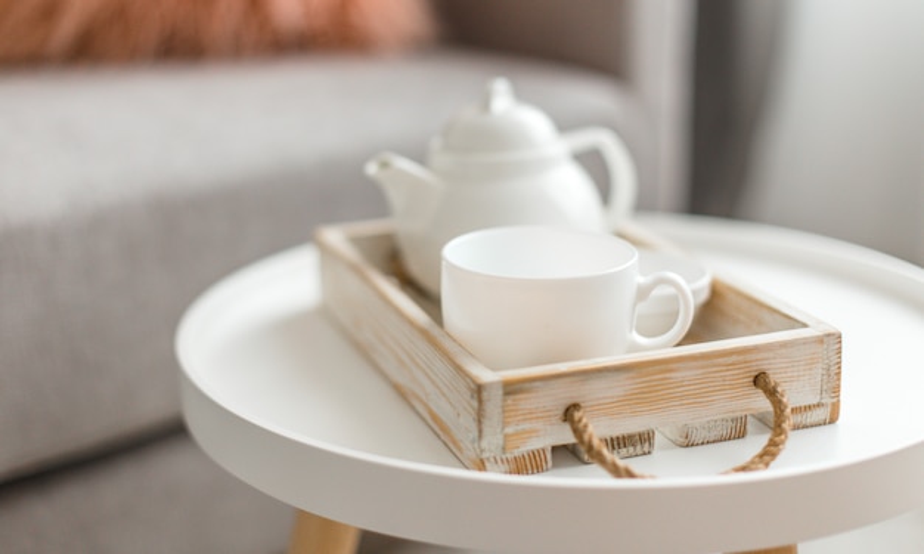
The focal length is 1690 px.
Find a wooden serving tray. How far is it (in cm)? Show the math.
Location: (604, 389)
Endpoints: (334, 318), (839, 398)
Size in pixels = sqrt((839 - 334)^2 + (398 - 318)^2) = 511 px
Actual size ≈ 24.6 cm
Distance = focal length * actual size / size in pixels = 1690 * 24.6 / 511 = 81.4 cm
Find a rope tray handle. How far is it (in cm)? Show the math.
Location: (750, 464)
Endpoints: (582, 446), (791, 423)
Size in pixels = sqrt((791 - 582)^2 + (446 - 423)^2) = 210 px
Actual size ≈ 9.7 cm
Distance = focal length * actual size / size in pixels = 1690 * 9.7 / 210 = 78.1 cm
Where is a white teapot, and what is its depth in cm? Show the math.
Location: (498, 179)
Endpoints: (388, 203), (628, 155)
Size in pixels = sqrt((628 - 388)^2 + (203 - 155)^2) = 245 px
Actual size ≈ 14.0 cm
Distance = focal length * actual size / size in pixels = 1690 * 14.0 / 245 = 96.6 cm
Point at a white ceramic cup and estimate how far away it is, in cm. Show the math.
Location: (551, 297)
Endpoints: (442, 288), (693, 306)
Size in pixels = sqrt((693 - 442)^2 + (306 - 288)^2) = 252 px
Actual size ≈ 12.2 cm
Distance = focal length * actual size / size in pixels = 1690 * 12.2 / 252 = 81.8 cm
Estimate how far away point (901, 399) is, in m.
0.850
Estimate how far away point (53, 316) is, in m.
1.129
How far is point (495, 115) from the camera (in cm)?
96.6
